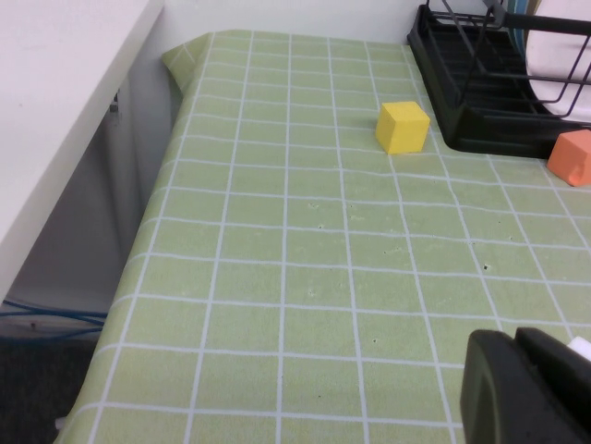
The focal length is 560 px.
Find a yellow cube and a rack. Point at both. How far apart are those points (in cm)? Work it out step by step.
Yellow cube: at (403, 124), depth ≈ 52.8 cm
Rack: at (489, 111), depth ≈ 54.2 cm
Offset in the image plane ≈ 8.7 cm
Depth offset = 54.2 − 52.8 = 1.4 cm
Straight-line distance = √(offset in the image plane² + depth offset²) = √(8.7² + 1.4²) = 8.8 cm
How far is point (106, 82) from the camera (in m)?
0.556
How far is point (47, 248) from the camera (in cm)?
115.6
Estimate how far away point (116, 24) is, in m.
0.647
